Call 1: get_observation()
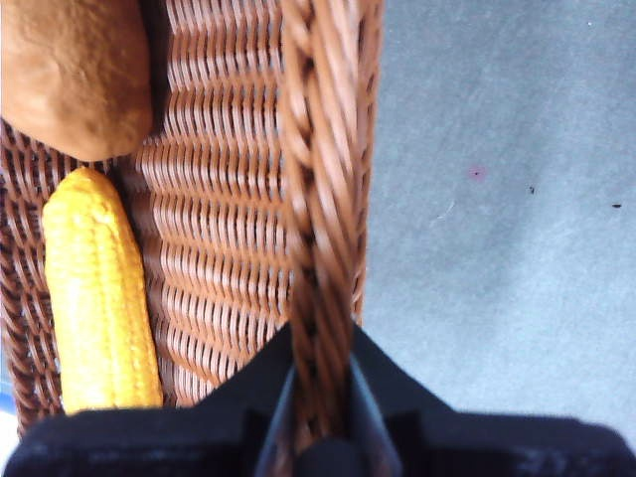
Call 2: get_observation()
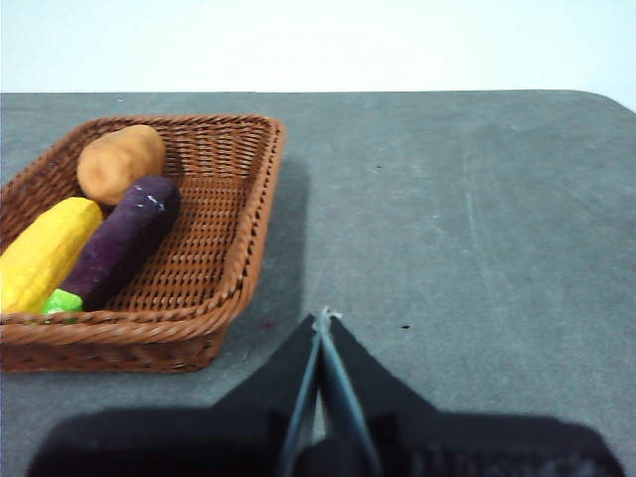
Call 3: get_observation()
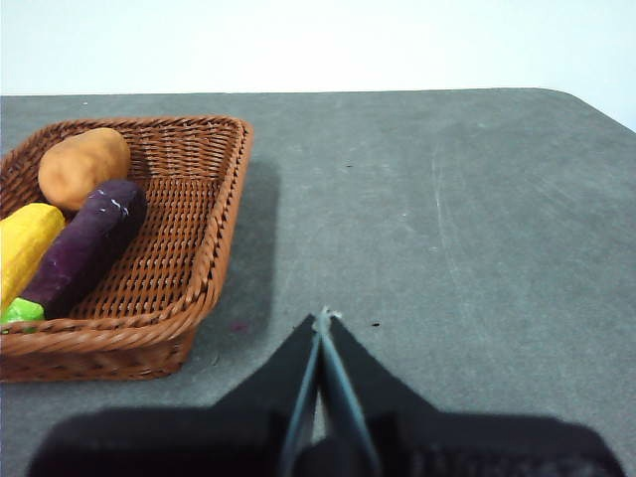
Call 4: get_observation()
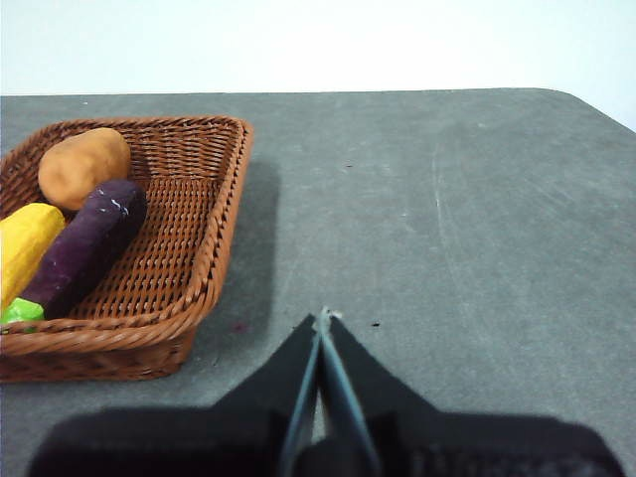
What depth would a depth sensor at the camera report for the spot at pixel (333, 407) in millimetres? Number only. 103
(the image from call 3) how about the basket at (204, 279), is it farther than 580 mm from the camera No
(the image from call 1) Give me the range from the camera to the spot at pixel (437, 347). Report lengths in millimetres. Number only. 323
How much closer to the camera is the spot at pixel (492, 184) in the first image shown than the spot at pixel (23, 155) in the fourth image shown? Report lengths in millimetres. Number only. 48
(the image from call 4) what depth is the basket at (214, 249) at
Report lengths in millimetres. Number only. 261
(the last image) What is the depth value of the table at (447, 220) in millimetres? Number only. 396
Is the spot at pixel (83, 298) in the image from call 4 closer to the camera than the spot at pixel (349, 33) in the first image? No
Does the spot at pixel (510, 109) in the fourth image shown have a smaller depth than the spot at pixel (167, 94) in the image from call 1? No
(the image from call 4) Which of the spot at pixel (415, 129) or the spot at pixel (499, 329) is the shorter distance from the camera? spot at pixel (499, 329)
